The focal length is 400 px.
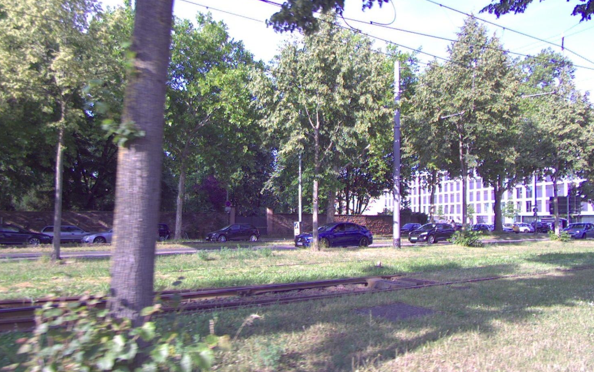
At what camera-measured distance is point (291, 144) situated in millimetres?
16017

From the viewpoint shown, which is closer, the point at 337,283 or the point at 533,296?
the point at 533,296

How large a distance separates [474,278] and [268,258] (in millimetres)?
6300

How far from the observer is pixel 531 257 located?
44.8 ft

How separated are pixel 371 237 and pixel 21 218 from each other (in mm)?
28386

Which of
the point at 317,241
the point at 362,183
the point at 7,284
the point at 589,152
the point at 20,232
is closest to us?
the point at 7,284

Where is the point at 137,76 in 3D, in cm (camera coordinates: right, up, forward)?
(-95, 62, 235)

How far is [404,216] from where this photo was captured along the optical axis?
5673 cm

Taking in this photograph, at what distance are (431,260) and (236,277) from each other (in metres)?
6.50

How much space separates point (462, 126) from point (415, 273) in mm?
14568

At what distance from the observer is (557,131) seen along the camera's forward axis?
102 ft

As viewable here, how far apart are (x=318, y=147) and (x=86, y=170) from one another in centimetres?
2686

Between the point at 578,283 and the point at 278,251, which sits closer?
the point at 578,283

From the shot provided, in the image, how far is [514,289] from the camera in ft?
26.3

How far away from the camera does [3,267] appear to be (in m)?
9.77

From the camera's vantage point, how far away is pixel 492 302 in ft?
22.3

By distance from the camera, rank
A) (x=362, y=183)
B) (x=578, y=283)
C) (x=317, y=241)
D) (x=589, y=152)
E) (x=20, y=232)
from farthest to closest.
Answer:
(x=362, y=183)
(x=589, y=152)
(x=20, y=232)
(x=317, y=241)
(x=578, y=283)

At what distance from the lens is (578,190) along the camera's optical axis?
54.0 meters

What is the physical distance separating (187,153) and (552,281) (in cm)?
2711

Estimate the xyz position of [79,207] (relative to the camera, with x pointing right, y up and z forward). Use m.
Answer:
(-19.58, -1.79, 34.39)

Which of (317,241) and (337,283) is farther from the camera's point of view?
(317,241)

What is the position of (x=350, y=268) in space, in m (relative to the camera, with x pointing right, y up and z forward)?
(1.31, -1.99, 10.03)

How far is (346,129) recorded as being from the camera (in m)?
16.9
